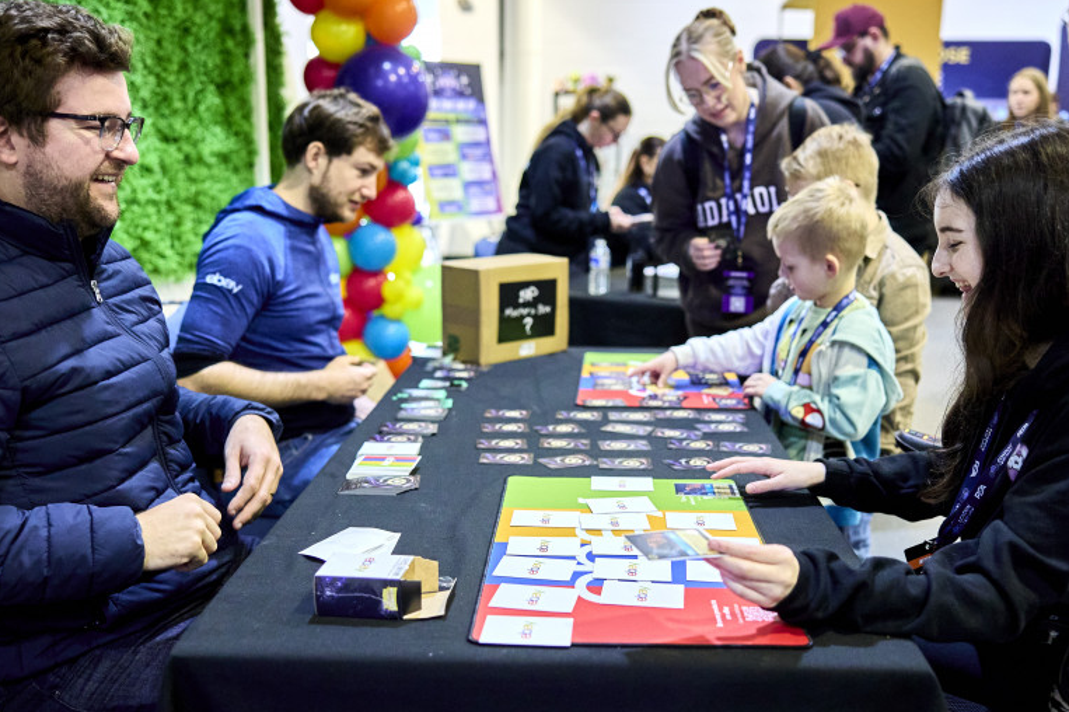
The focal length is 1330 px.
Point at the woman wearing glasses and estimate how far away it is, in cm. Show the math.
Location: (723, 174)
Edge pixels: (715, 334), (729, 17)
Apparent size = √((729 - 715)² + (334 - 17)²) = 317 px
True size ≈ 71.8 cm
Depth = focal length · true size / apparent size = 1330 · 71.8 / 317 = 301.2 cm
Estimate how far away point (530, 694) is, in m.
1.283
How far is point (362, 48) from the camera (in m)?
3.892
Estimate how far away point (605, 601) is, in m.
1.391
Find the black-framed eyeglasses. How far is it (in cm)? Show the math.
Location: (107, 126)
Edge pixels: (45, 115), (140, 133)
Apparent size = √((140 - 45)² + (133 - 115)²) = 97 px
True size ≈ 11.9 cm
Depth = focal length · true size / apparent size = 1330 · 11.9 / 97 = 163.2 cm
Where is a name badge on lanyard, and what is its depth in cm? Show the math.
Location: (737, 217)
Edge pixels: (737, 316), (751, 100)
Apparent size = √((751 - 737)² + (316 - 100)²) = 216 px
True size ≈ 48.9 cm
Depth = focal length · true size / apparent size = 1330 · 48.9 / 216 = 301.1 cm
